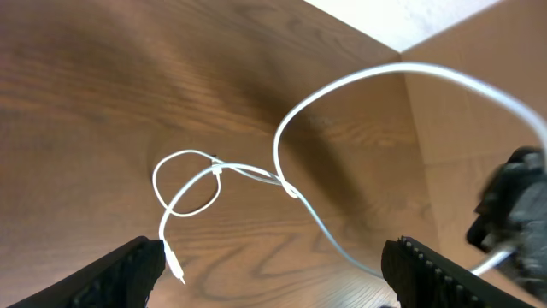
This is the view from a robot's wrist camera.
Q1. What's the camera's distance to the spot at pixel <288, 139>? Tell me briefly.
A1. Roughly 535 mm from the viewpoint.

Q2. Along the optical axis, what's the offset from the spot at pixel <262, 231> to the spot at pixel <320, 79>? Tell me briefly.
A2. Just about 184 mm.

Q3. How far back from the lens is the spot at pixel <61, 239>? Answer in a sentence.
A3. I'd say 290 mm.

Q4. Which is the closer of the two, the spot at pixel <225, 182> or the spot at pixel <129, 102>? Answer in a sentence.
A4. Pretty sure it's the spot at pixel <129, 102>.

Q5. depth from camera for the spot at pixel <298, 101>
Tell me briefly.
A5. Around 579 mm.

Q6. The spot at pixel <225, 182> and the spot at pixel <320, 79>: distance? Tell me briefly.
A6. About 352 mm, straight-line.

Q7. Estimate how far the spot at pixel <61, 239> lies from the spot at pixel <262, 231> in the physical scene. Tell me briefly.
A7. Around 266 mm.

